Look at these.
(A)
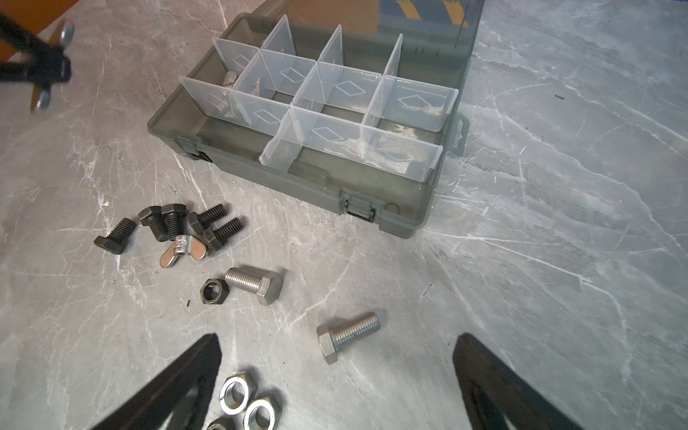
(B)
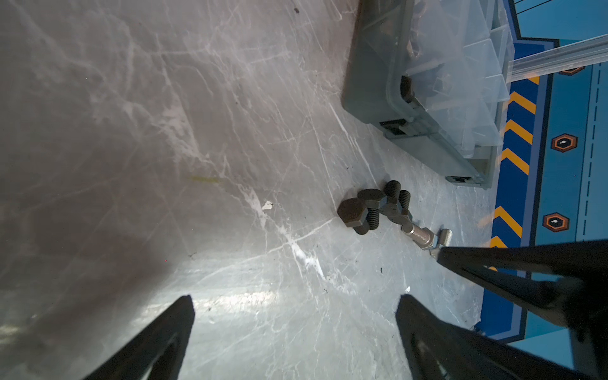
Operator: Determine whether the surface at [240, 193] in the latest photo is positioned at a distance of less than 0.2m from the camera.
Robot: yes
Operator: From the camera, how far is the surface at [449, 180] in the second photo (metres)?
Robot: 0.33
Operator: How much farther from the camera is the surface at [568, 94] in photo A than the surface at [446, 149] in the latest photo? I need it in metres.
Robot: 0.08
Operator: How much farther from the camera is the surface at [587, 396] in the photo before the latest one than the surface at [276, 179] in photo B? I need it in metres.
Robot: 0.03
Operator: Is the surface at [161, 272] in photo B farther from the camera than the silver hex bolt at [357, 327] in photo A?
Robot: no
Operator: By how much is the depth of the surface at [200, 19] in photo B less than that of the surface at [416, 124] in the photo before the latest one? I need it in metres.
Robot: 0.17
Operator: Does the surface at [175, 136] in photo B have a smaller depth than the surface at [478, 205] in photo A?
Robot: yes
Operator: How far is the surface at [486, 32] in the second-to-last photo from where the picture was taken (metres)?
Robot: 0.33
